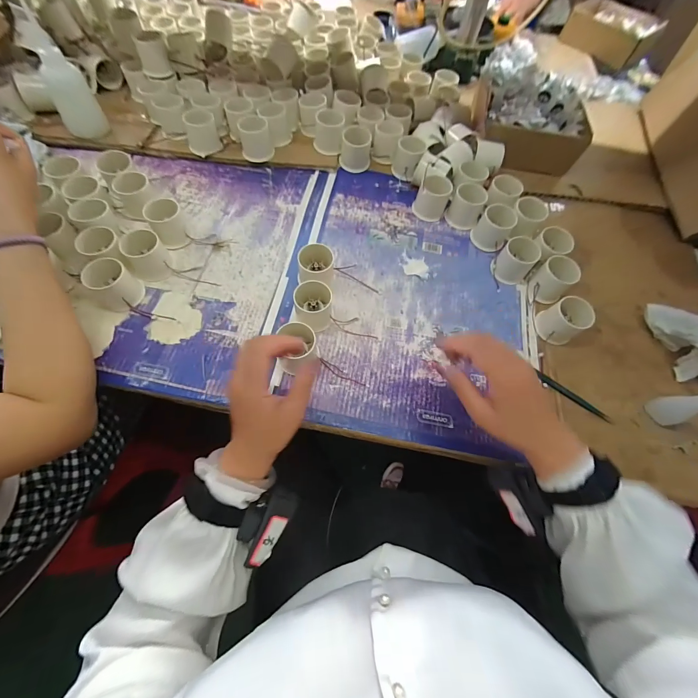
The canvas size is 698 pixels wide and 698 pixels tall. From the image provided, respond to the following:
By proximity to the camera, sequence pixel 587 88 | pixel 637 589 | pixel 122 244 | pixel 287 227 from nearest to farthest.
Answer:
pixel 637 589
pixel 122 244
pixel 287 227
pixel 587 88

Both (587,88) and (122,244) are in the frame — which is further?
(587,88)

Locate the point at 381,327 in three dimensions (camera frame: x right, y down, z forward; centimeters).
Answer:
(4.8, -3.1, 45.8)

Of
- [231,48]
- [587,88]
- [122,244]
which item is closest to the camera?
[122,244]

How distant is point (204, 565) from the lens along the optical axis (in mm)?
284

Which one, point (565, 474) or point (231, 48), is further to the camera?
point (231, 48)

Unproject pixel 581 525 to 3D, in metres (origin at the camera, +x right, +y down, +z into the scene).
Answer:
(0.211, 0.161, 0.285)

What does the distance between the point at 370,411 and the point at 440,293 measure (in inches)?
8.55

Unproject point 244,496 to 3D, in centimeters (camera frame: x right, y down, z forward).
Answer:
(-10.0, 14.1, 29.9)

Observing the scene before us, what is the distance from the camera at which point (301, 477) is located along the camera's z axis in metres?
0.522

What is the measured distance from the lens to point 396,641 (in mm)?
225

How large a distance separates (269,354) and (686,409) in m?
0.512

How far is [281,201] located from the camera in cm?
53.8

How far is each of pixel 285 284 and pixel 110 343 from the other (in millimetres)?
250

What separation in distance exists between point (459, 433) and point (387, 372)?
0.394ft

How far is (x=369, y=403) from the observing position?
1.347 feet

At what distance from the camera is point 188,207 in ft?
1.732

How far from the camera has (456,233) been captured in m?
0.537

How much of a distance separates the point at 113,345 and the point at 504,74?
830 mm

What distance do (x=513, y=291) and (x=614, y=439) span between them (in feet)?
0.802

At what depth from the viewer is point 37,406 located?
0.335 m

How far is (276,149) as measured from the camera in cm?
58.7

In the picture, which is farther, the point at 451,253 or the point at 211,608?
the point at 451,253
